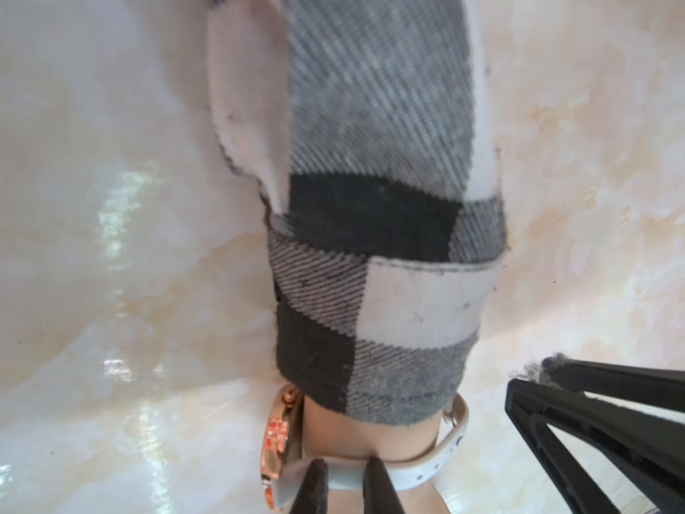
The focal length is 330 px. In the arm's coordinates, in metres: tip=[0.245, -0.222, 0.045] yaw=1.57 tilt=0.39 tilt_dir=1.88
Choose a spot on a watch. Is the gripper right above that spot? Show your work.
Watch: at (286, 463)
Where the gripper would land: (350, 475)
Offset right in the picture ≈ -0.017 m
Offset up in the picture ≈ 0.000 m
Picture right, in the arm's axes = (cos(yaw), sin(yaw)) = (cos(1.57), sin(1.57)) = (0.001, 1.000)
Picture up, in the arm's axes = (-sin(yaw), cos(yaw)) = (-1.000, 0.001)
Move = offset right × picture right + offset up × picture up = -0.017 × (0.001, 1.000) + 0.000 × (-1.000, 0.001) = (0.000, -0.017) m
New position = tip + move = (0.245, -0.222) + (0.000, -0.017) = (0.245, -0.239) m
Length of the move = √(0.000² + (-0.017)²) = 0.017 m
Lined up (within 0.02 m)? 0.017 < 0.02, so yes
